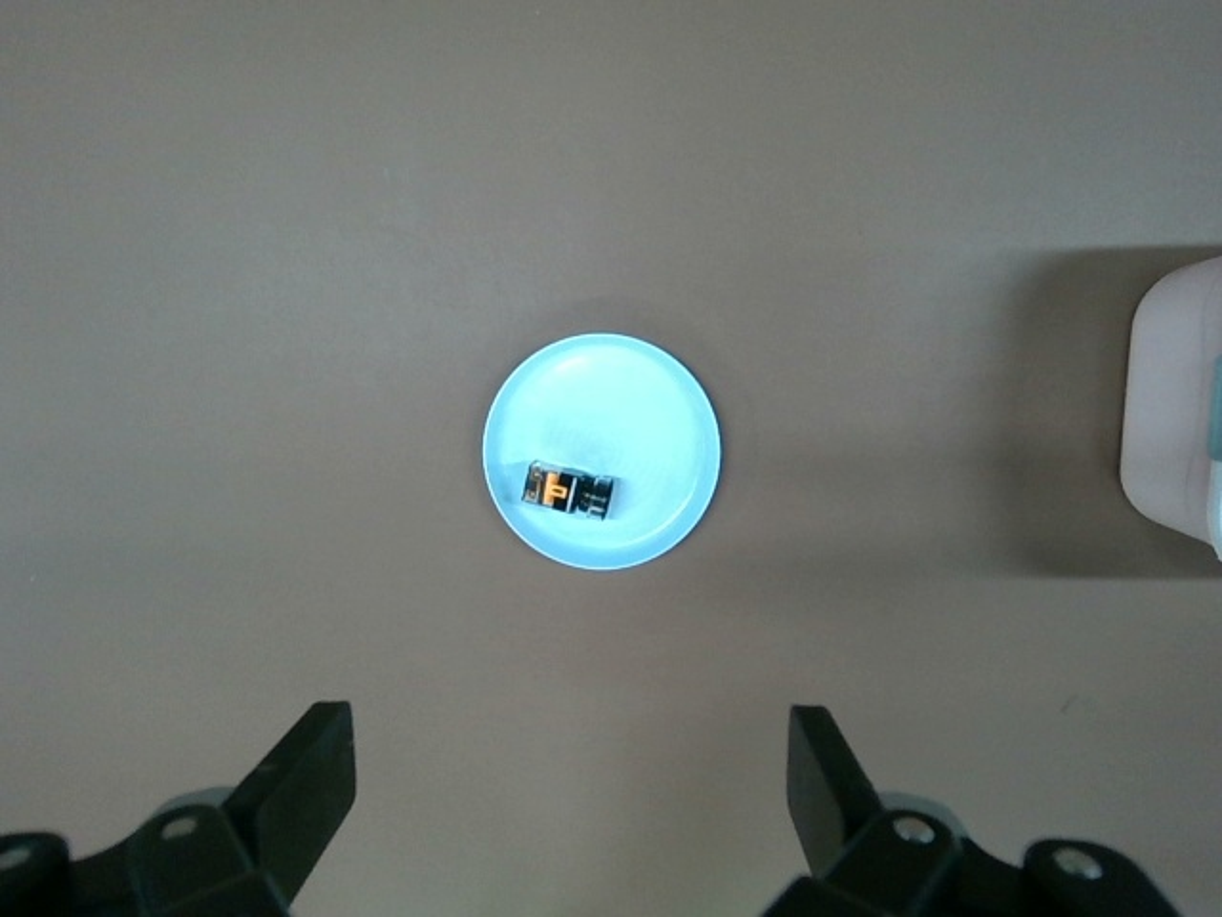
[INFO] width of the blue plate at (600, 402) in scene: 18.6 centimetres
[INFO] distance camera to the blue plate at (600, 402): 59.0 centimetres
